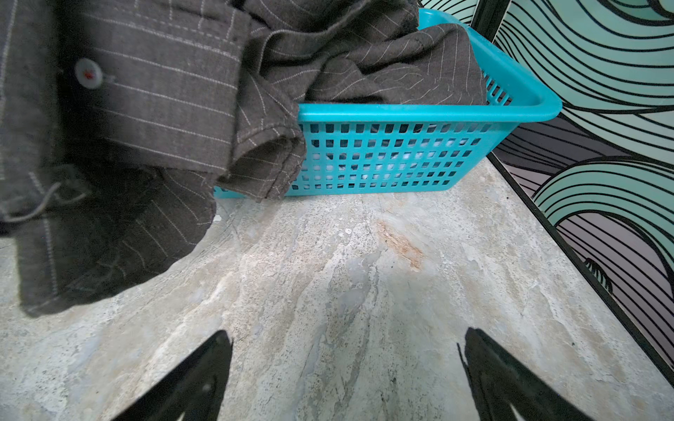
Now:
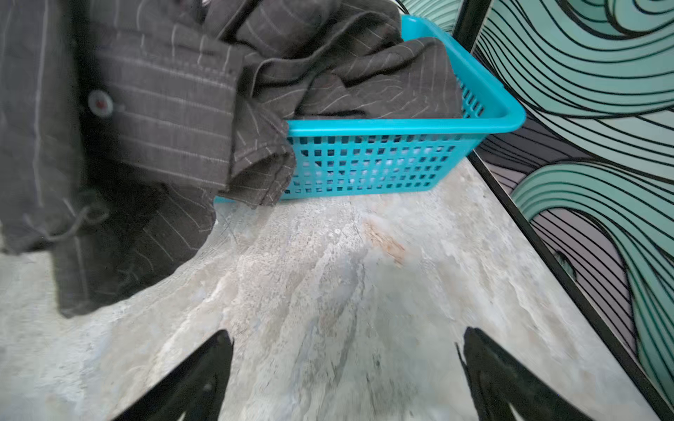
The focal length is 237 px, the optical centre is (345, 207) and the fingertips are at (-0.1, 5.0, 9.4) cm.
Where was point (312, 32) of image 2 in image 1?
[326, 6]
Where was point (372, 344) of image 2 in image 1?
[388, 358]
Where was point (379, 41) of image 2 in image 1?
[396, 28]
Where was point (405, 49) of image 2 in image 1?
[425, 36]
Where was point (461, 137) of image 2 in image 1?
[489, 127]
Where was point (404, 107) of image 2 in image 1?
[424, 95]
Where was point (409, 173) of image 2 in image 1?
[428, 169]
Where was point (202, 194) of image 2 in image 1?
[201, 182]
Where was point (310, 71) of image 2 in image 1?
[323, 51]
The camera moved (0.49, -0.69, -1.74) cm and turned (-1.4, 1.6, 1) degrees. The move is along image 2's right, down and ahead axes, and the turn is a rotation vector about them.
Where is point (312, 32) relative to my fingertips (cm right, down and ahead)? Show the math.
Same point in image 1: (326, 6)
Lens distortion: small
With the camera's turn undone = (326, 6) rotated by (1.4, -1.6, -1) degrees = (315, -4)
Shift in y = -4 - 32 = -36 px
Pixels from centre = -4 - 207 = -211 px
Depth = (focal length × move down - pixels from centre × move ahead) / shift = (237 × (-0.69) - (-211) × (-1.74)) / (-36) = (-163.53 - 367.14) / (-36) = -530.67 / (-36) = 14.7 cm
Right of the camera ≈ -2.0 cm
Down from the camera ≈ -10.2 cm
Offset = (right, down, depth) - fingertips = (-2.0, -10.2, 14.7) - (-0.1, 5.0, 9.4) = (-1.9, -15.2, 5.3) cm
Would the fingertips close on that exact spot? no
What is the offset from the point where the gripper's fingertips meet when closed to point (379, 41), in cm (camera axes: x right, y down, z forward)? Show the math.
Same point in image 1: (396, 28)
Lens distortion: small
With the camera's turn undone = (396, 28) rotated by (1.4, -1.6, -1) degrees = (387, 19)
Shift in y = 19 - 41 = -22 px
Pixels from centre = 19 - 207 = -188 px
Depth = (focal length × move down - pixels from centre × move ahead) / shift = (237 × (-0.69) - (-188) × (-1.74)) / (-22) = (-163.53 - 327.12) / (-22) = -490.65 / (-22) = 22.3 cm
Right of the camera ≈ 3.2 cm
Down from the camera ≈ -14.7 cm
Offset = (right, down, depth) - fingertips = (3.2, -14.7, 22.3) - (-0.1, 5.0, 9.4) = (3.3, -19.7, 12.9) cm
Would the fingertips close on that exact spot? no
